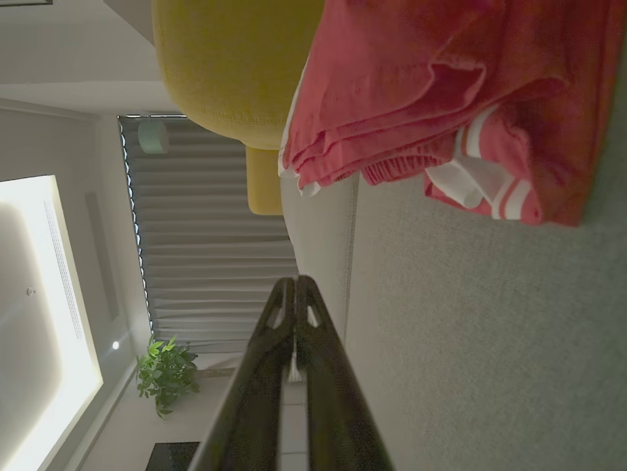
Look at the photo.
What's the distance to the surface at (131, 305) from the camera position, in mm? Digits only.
4012
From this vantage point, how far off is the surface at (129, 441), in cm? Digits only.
285.4
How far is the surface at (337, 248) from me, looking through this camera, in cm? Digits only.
68.2
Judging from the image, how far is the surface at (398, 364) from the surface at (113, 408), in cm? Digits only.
415.7
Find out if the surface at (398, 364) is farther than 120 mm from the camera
Yes.
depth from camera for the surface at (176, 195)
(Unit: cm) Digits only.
377.0
